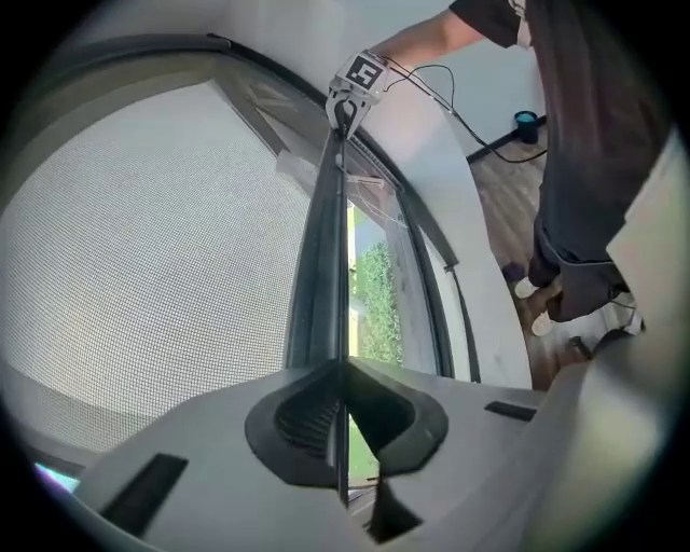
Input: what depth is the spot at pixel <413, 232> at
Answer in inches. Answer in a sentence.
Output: Seen from the camera, the spot at pixel <413, 232> lies at a depth of 19.6 in.
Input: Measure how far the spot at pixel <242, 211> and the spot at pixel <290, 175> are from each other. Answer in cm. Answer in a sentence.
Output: Between the spot at pixel <242, 211> and the spot at pixel <290, 175>, the distance is 25.4 cm.
